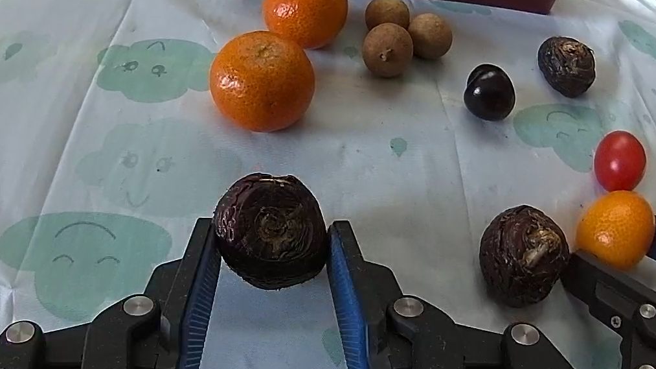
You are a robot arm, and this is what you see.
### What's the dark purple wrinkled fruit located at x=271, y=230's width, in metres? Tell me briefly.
In reality, the dark purple wrinkled fruit located at x=271, y=230 is 0.031 m wide.

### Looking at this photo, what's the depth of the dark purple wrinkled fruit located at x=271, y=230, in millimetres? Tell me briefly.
The depth of the dark purple wrinkled fruit located at x=271, y=230 is 108 mm.

